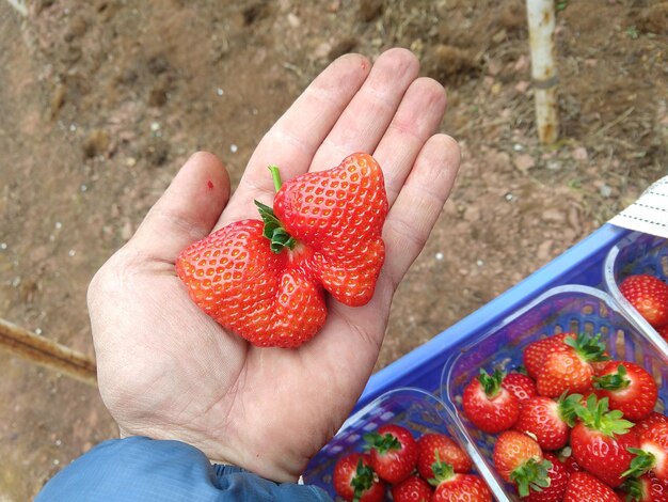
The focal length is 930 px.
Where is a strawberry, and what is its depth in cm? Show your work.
Position in the image: (293, 256)
Endpoints: (208, 314), (383, 192)
Apparent span = √((383 − 208)² + (314 − 192)²) = 213 px
Real span ≈ 9.5 cm
Distance = focal length × real span / apparent span = 930 × 9.5 / 213 = 41.5 cm
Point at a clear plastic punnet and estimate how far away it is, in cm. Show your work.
Position in the image: (372, 419)
Endpoints: (303, 474), (438, 397)
Apparent span = √((438 − 303)² + (474 − 397)²) = 155 px
Real span ≈ 8.1 cm
Distance = focal length × real span / apparent span = 930 × 8.1 / 155 = 48.6 cm
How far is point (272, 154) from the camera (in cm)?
49.5
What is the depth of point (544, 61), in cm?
58.0
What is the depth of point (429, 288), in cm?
62.8
